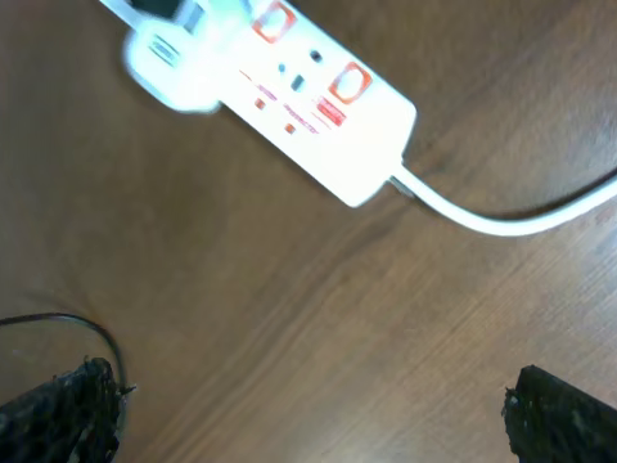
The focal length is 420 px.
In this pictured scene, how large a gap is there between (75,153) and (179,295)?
126 millimetres

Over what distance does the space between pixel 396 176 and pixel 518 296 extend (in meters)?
0.11

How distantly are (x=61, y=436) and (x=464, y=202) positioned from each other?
0.23 metres

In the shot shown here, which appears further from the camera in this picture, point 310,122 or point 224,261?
point 224,261

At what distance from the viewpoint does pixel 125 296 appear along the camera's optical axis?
317 millimetres

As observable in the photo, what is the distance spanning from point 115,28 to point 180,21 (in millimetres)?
101

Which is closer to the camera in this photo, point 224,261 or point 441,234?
point 441,234

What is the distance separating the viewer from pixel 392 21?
238mm

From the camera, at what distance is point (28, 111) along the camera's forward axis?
30.4 centimetres

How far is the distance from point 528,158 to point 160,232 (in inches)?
9.64

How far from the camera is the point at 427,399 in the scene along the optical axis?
11.01 inches

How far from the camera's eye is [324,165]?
0.24 m

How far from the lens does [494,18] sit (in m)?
0.23

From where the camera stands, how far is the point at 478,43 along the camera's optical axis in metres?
0.23

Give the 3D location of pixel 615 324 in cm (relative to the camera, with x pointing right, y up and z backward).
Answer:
(18.4, -5.6, -24.3)

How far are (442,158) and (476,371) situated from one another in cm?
13.9

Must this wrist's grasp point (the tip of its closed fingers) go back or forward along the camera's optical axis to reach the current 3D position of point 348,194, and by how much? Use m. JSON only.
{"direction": "forward", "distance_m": 0.146}

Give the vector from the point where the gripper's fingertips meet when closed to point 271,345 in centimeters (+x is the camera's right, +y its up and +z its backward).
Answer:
(-2.8, -4.6, -20.3)

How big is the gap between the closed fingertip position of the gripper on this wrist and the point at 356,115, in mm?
169

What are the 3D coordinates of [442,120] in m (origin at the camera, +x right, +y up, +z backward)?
(0.079, 0.065, -0.243)

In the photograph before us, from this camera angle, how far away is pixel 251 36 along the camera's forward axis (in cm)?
23.0

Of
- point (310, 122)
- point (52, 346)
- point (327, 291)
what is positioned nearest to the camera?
point (310, 122)

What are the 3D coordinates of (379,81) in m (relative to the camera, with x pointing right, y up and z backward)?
(0.039, 0.082, -0.228)

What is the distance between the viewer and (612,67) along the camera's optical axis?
218 mm

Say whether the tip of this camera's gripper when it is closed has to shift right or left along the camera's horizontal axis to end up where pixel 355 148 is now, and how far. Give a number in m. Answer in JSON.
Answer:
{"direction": "right", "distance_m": 0.025}

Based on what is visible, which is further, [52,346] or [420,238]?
[52,346]

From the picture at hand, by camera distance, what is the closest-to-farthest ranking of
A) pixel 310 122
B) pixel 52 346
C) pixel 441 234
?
pixel 310 122, pixel 441 234, pixel 52 346
